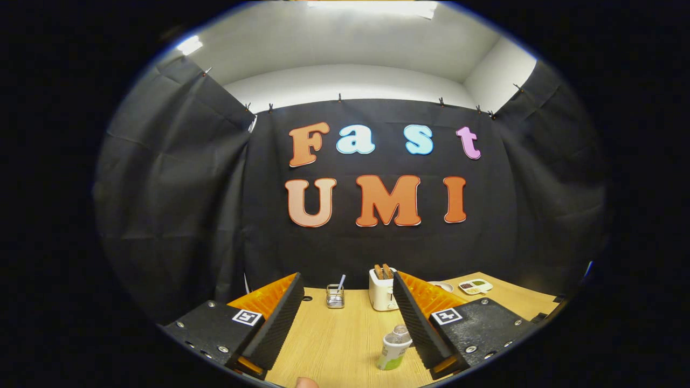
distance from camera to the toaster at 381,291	21.8 inches
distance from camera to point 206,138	27.1 inches
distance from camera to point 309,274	35.2 inches
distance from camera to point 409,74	51.7 inches
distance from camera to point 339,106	43.8 inches
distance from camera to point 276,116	44.6 inches
